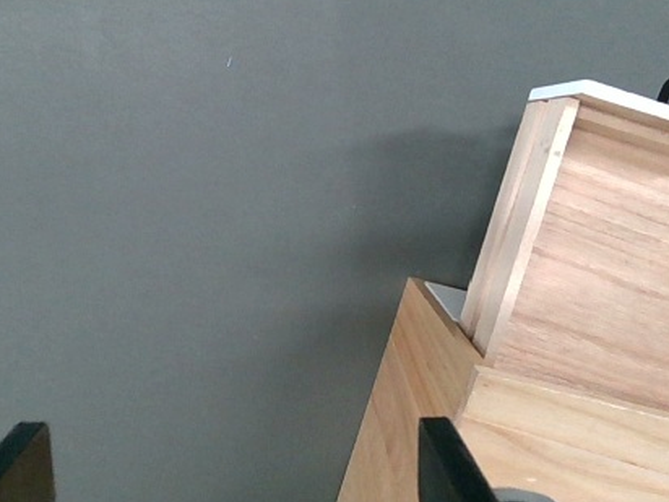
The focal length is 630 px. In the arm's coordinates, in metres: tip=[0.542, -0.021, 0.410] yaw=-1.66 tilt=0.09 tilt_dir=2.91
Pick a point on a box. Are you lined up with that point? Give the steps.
Box: at (598, 476)
Going straight down, the gripper lands at: (272, 211)
Offset right in the image ~ 0.207 m
Offset up in the image ~ -0.141 m
Image right, in the arm's axes = (cos(yaw), sin(yaw)) = (cos(-1.66), sin(-1.66)) = (-0.089, -0.996)
Image up, in the arm's axes = (-sin(yaw), cos(yaw)) = (0.996, -0.089)
Move = offset right * image right + offset up * image up = 0.207 * (-0.089, -0.996) + (-0.141) * (0.996, -0.089) = (-0.159, -0.194) m
Goal = tip + move = (0.542, -0.021) + (-0.159, -0.194) = (0.383, -0.215) m
Distance to move = sqrt((-0.159)**2 + (-0.194)**2) = 0.251 m
Lined up (within 0.02 m)? 0.251 >= 0.02, so no
